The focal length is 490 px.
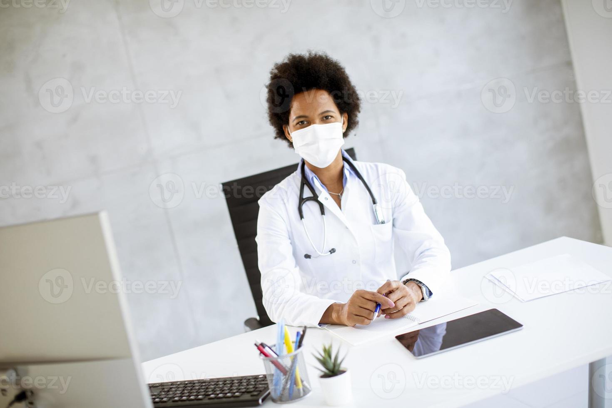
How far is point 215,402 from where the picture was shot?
3.67 ft

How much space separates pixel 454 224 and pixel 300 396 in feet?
8.50

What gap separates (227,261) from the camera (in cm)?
323

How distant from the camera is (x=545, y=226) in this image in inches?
140

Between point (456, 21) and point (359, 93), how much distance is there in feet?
2.77

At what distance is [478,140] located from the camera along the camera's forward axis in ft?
11.3

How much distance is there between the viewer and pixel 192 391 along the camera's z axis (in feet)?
3.92

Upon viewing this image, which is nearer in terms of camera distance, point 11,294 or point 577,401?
point 11,294

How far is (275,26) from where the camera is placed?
3174 millimetres

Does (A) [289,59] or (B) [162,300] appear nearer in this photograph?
(A) [289,59]

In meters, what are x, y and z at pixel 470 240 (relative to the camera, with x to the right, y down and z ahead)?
(1.17, 0.26, 3.48)

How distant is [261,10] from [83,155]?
1459 mm

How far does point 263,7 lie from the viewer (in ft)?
10.4

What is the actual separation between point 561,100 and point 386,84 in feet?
4.25

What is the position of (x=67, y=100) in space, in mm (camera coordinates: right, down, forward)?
(-1484, -644, 3047)

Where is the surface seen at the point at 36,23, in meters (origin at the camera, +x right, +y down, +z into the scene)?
(-1.65, -1.11, 3.00)

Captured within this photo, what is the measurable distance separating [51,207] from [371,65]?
226cm

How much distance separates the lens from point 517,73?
344 centimetres

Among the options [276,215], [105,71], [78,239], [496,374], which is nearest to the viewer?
[78,239]

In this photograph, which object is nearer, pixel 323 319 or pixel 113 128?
pixel 323 319

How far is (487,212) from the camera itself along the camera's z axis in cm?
349

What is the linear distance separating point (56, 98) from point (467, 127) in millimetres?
2700

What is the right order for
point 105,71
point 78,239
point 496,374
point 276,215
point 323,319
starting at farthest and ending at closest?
point 105,71
point 276,215
point 323,319
point 496,374
point 78,239
